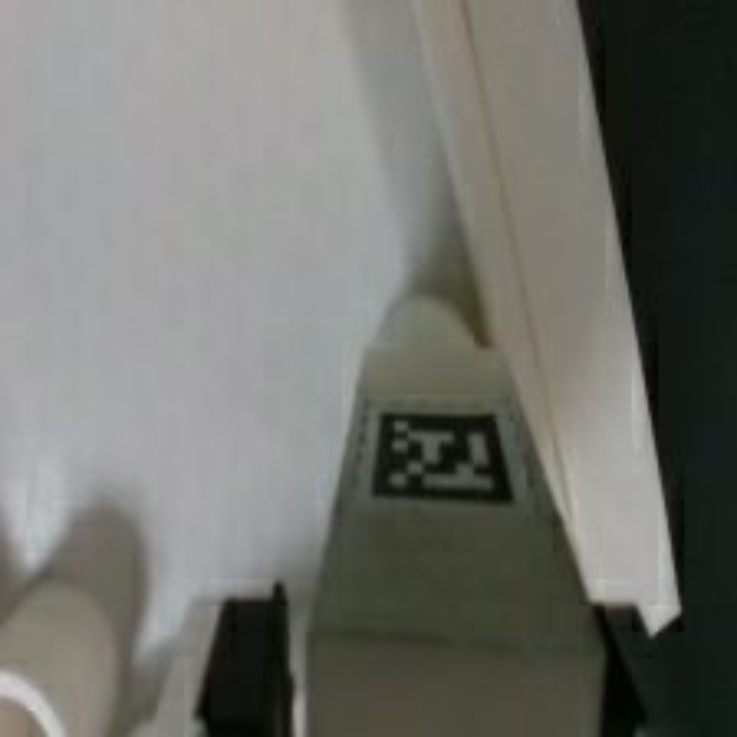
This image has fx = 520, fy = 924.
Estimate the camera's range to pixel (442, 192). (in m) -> 0.134 metres
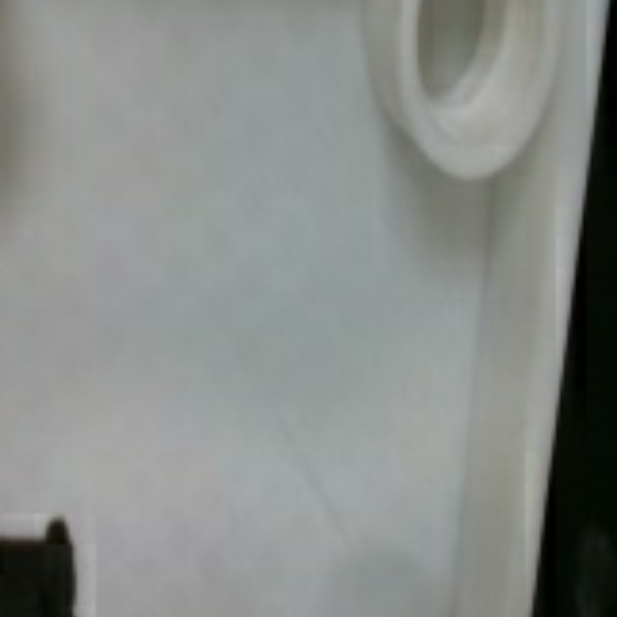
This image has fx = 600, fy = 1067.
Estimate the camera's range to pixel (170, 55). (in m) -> 0.133 metres
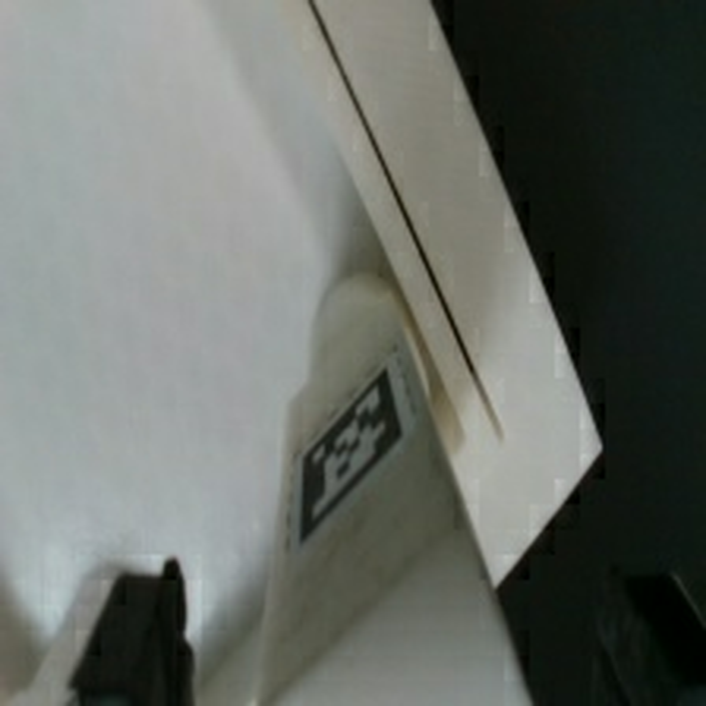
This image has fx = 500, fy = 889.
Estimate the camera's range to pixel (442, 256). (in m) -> 0.123 metres
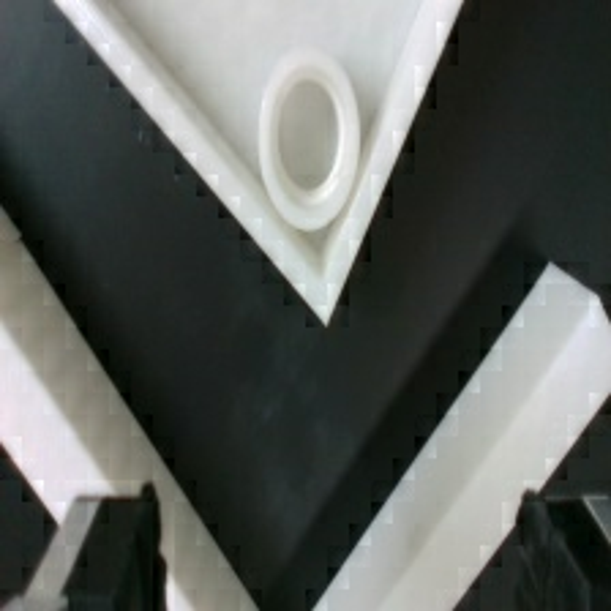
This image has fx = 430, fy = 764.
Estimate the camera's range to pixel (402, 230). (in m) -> 0.172 metres
